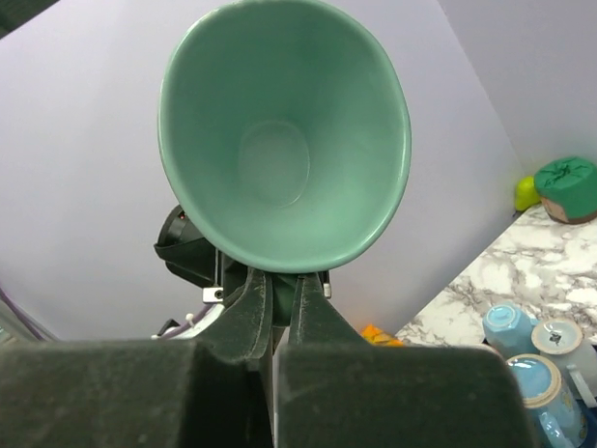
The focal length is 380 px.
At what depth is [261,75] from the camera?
0.147m

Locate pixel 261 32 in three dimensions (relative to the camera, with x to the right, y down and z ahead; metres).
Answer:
(-0.013, -0.067, 0.133)

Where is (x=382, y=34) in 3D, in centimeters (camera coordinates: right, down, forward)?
(17.5, -39.7, 78.5)

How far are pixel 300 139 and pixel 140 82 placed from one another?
1.996 ft

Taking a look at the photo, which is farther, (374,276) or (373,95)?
(374,276)

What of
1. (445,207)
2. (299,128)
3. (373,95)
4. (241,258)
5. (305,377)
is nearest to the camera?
(305,377)

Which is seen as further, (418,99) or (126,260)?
(418,99)

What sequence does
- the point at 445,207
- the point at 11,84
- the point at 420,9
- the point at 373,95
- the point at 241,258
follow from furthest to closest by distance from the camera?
the point at 445,207 → the point at 420,9 → the point at 11,84 → the point at 373,95 → the point at 241,258

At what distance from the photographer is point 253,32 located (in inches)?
5.18

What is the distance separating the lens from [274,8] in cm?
12.7

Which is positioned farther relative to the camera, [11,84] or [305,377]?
[11,84]

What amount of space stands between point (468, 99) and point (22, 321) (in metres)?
1.015

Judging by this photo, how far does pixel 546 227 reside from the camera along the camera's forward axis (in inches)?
33.95

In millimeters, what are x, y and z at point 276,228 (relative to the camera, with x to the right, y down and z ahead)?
(-9, 2, 151)

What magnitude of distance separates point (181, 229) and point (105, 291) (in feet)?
1.598

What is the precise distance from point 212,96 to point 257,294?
75 mm

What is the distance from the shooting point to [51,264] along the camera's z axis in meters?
0.673

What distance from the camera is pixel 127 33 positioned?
647mm

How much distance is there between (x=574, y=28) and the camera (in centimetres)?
64.0

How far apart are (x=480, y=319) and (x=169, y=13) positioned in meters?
0.838

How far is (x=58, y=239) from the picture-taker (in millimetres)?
670

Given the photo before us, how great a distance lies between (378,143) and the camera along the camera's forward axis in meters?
0.145

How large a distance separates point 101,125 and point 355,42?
2.123ft
